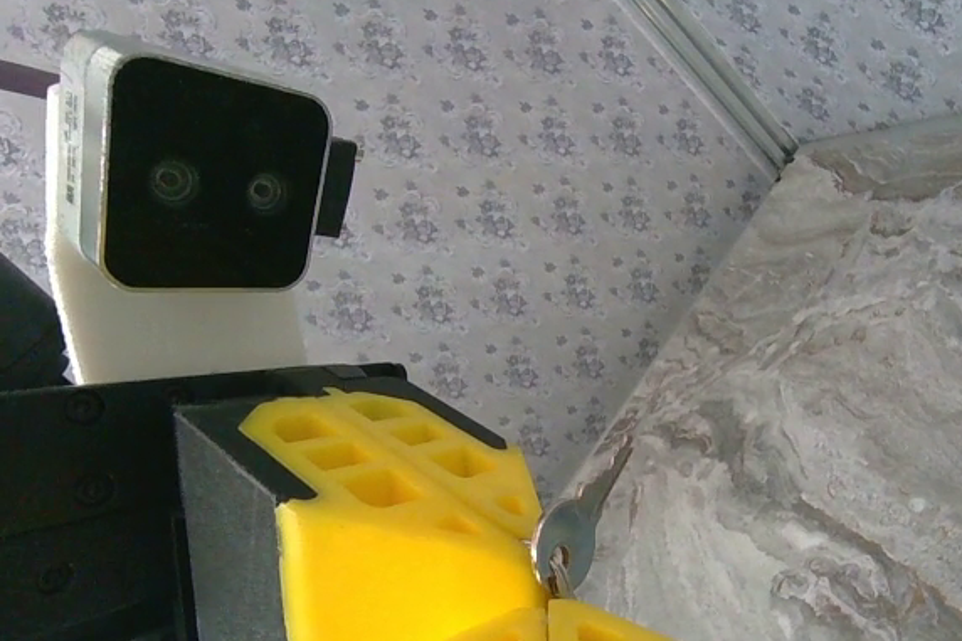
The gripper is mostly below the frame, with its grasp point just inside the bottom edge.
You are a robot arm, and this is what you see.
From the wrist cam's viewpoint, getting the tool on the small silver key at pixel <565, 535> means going up.
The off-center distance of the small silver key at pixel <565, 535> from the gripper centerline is 0.1 in to the right.
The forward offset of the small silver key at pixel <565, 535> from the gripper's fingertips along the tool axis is 0.3 in.
